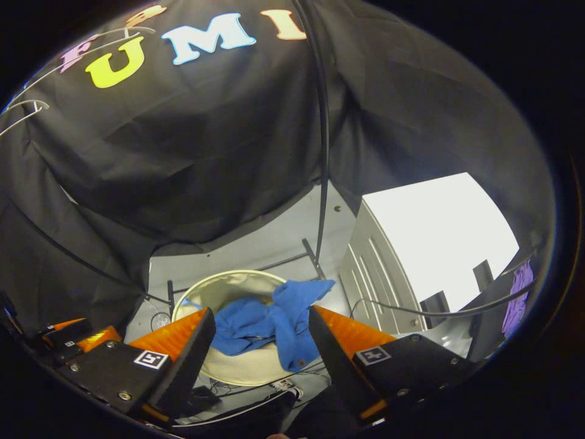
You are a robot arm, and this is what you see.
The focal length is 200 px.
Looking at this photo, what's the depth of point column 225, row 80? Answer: About 0.506 m from the camera.
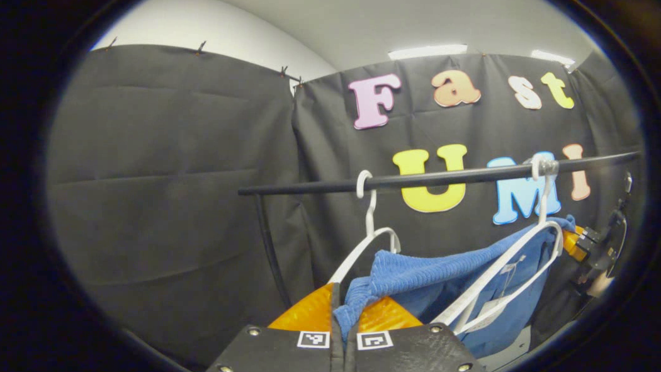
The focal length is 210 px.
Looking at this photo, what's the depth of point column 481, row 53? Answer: About 0.672 m from the camera.
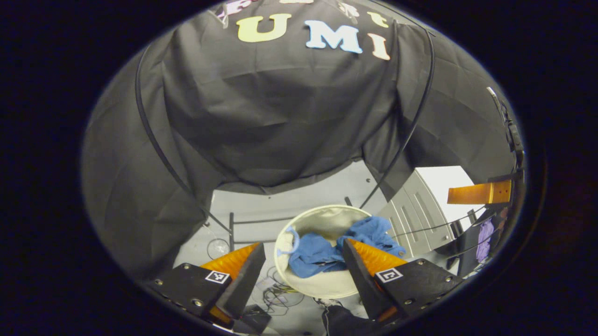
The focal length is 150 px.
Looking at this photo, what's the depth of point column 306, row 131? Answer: About 0.981 m from the camera.
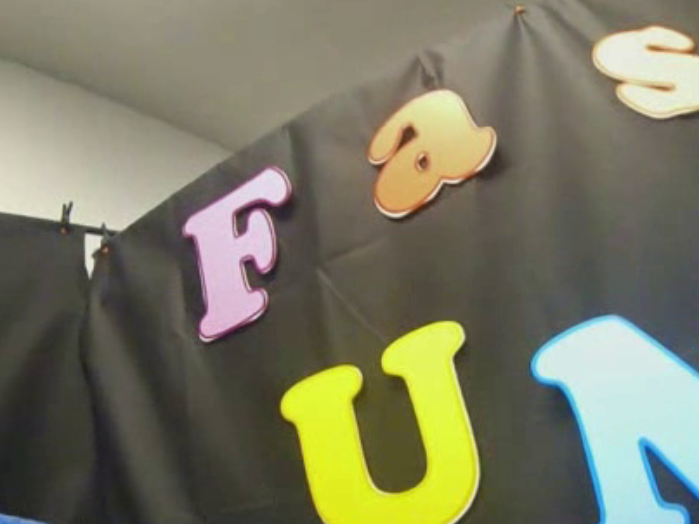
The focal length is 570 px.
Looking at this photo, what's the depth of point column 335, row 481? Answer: About 0.707 m from the camera.
